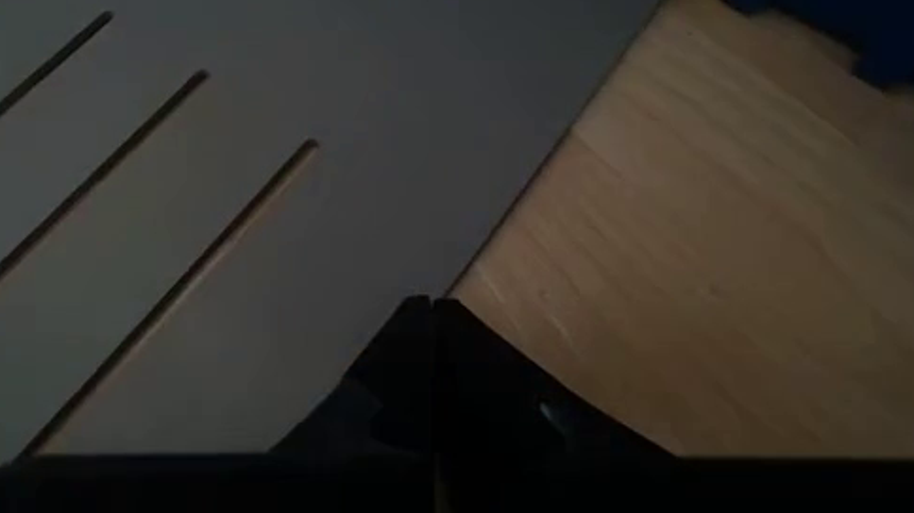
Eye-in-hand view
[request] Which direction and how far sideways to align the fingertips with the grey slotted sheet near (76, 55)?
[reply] It's 85mm left.
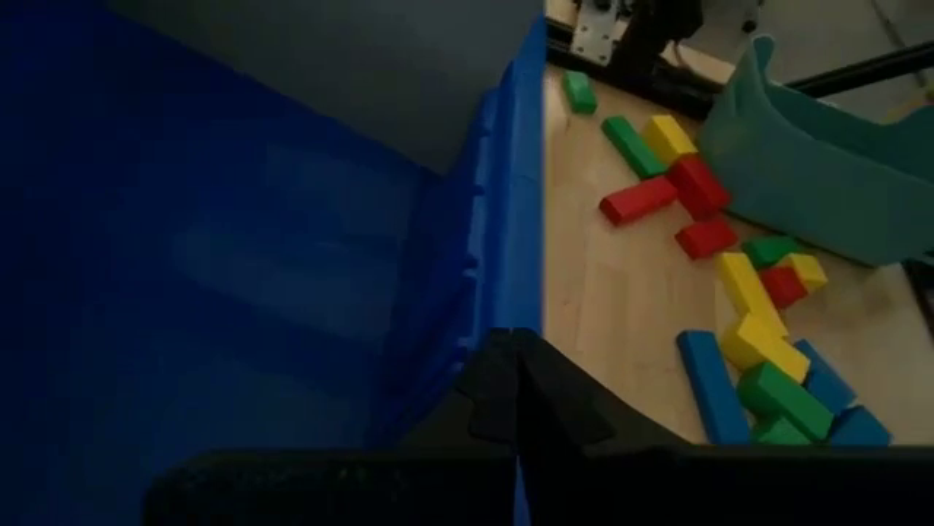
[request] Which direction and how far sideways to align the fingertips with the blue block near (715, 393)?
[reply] It's 164mm right.
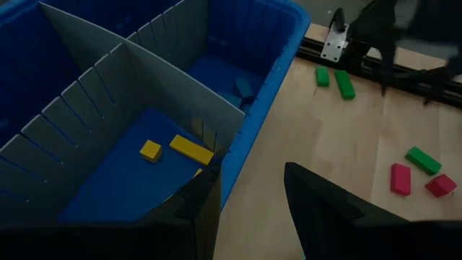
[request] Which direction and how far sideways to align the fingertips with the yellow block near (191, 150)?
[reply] It's 94mm left.
